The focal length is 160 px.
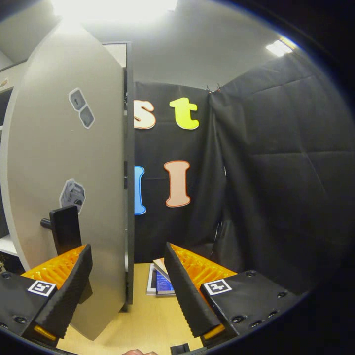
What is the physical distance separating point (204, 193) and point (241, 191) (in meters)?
0.237

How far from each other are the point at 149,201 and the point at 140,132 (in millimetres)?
434

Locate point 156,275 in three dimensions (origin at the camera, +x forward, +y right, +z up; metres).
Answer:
(0.614, -0.059, -0.526)

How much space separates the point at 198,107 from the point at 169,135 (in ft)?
1.204

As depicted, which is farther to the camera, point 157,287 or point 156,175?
point 156,175

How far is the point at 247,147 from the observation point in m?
0.776

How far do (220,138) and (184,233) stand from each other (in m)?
0.705

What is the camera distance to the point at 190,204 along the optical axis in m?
0.936

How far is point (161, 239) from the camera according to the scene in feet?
2.815

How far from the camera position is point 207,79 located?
1.057 meters

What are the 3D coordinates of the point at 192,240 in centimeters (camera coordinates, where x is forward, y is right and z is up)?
(94.9, 11.8, -45.2)

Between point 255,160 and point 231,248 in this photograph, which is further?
point 231,248

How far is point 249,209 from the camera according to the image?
2.566ft

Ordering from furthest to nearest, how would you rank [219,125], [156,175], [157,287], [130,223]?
[219,125], [156,175], [157,287], [130,223]

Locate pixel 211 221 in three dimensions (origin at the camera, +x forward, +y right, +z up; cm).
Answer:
(96.8, 23.5, -31.2)

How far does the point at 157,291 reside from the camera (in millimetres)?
493

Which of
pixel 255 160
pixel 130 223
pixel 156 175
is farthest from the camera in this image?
pixel 156 175

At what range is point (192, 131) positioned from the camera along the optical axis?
38.12 inches

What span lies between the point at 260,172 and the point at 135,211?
2.181ft

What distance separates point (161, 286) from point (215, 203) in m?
0.626

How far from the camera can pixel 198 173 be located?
963 millimetres

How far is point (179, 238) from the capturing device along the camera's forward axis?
909mm

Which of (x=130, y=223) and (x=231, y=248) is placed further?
(x=231, y=248)
